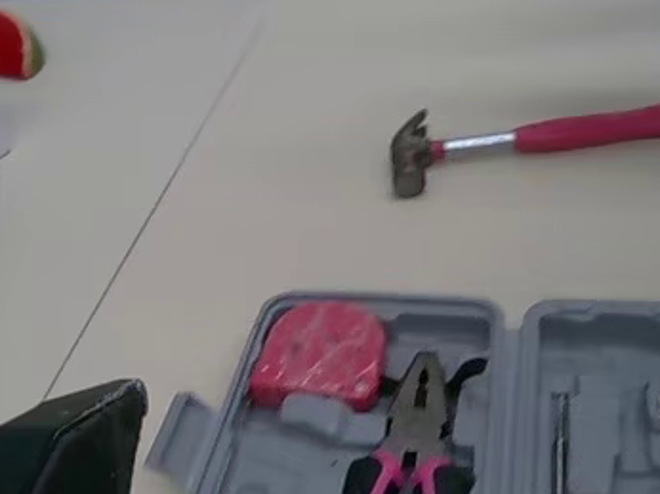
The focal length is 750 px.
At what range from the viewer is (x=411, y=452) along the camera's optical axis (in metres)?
0.297

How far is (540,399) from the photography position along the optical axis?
31.4cm

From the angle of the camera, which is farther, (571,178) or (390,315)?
(571,178)

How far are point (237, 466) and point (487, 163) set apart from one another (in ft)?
0.830

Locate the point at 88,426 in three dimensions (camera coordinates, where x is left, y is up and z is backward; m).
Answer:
(0.026, -0.019, -0.079)

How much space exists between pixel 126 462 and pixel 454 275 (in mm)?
317

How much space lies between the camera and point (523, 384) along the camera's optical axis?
312mm

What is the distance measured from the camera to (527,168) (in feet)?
1.502

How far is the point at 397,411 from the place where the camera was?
1.025 feet

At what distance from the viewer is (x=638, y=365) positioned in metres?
0.324

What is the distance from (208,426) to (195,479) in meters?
0.037

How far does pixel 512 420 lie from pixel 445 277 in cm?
11.2

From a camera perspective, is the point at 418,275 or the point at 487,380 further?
the point at 418,275

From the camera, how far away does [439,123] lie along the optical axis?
20.26 inches

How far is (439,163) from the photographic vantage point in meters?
0.480

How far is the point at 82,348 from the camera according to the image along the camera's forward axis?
41.2 cm

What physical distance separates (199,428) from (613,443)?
0.179 meters

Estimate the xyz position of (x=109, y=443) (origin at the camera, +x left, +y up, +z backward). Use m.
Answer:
(0.025, -0.023, -0.085)

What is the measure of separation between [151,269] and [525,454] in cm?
25.9

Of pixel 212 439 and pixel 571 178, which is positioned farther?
pixel 571 178

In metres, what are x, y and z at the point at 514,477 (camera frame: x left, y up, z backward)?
(-0.071, -0.088, -0.279)
